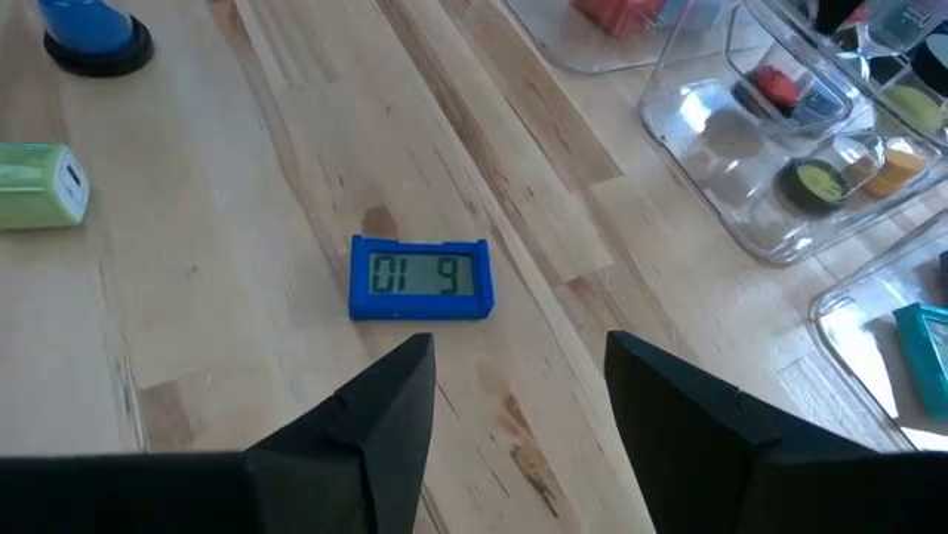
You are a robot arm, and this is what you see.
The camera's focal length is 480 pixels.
The span of the blue timer from edge to edge is 35 mm.
Physically, the blue timer is about 62 mm in length.
The range from the camera to the blue timer is 213 mm.
